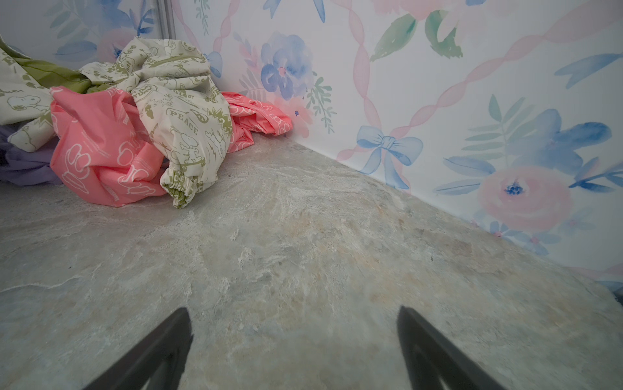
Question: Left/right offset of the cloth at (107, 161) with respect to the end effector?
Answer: My estimate is 22.6 cm to the left.

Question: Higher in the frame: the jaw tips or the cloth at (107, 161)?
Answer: The cloth at (107, 161) is higher in the frame.

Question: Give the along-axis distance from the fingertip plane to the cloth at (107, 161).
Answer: 19.6 cm along the approach axis.

